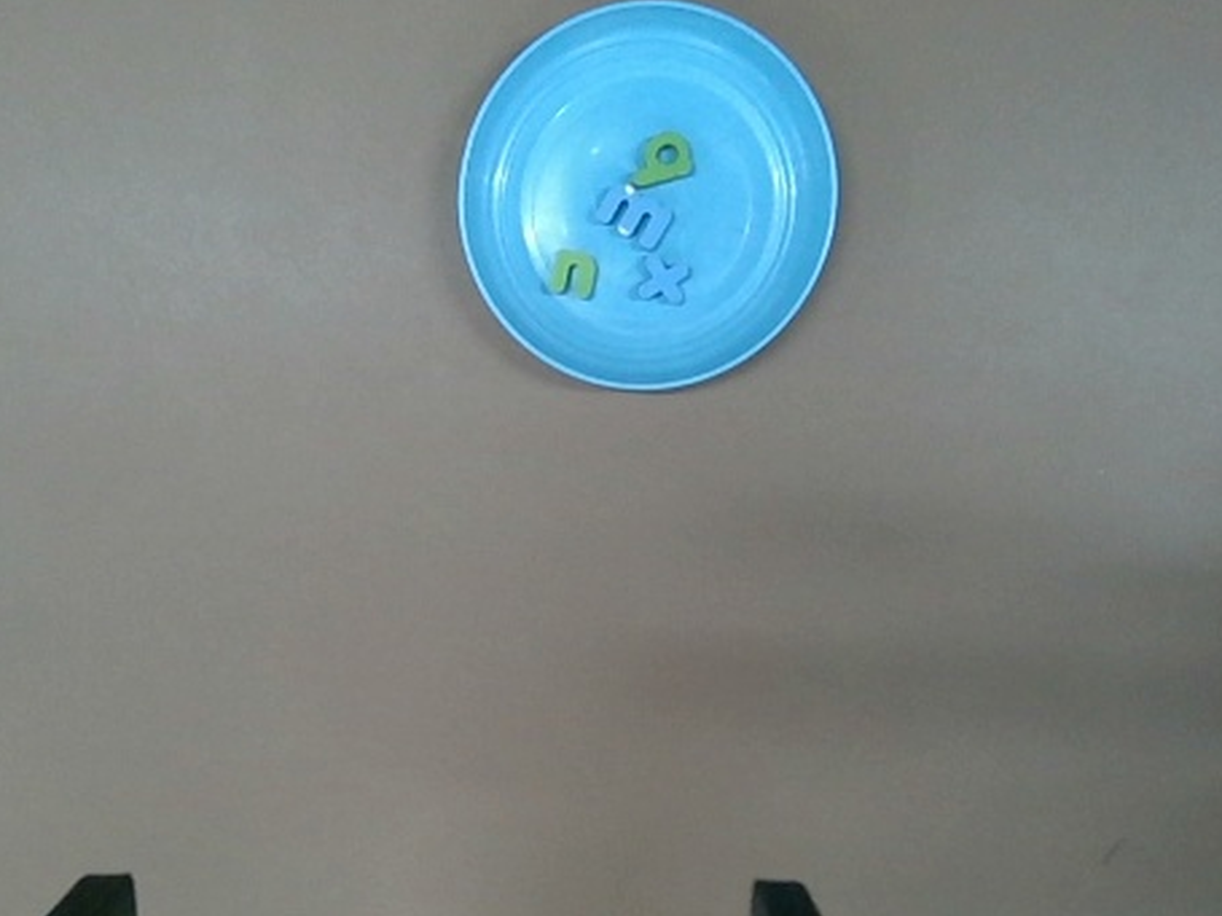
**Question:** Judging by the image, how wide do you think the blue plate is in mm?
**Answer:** 199 mm

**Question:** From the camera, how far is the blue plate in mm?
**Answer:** 561 mm

